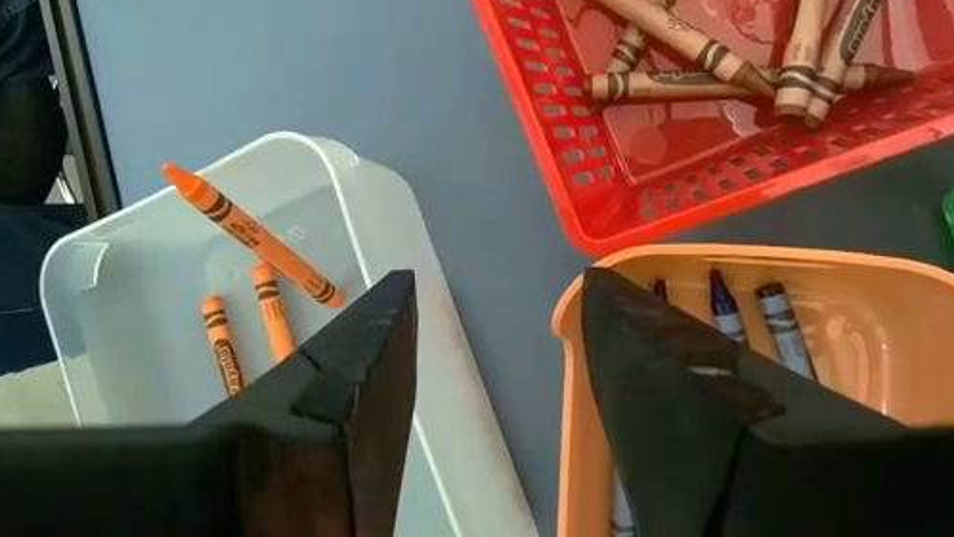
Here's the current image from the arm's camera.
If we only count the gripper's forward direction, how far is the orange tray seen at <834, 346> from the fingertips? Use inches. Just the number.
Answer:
2.4
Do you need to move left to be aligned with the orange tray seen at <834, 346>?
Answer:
No.
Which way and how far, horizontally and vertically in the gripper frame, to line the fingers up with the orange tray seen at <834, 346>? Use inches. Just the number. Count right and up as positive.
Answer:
[4.2, -2.1]
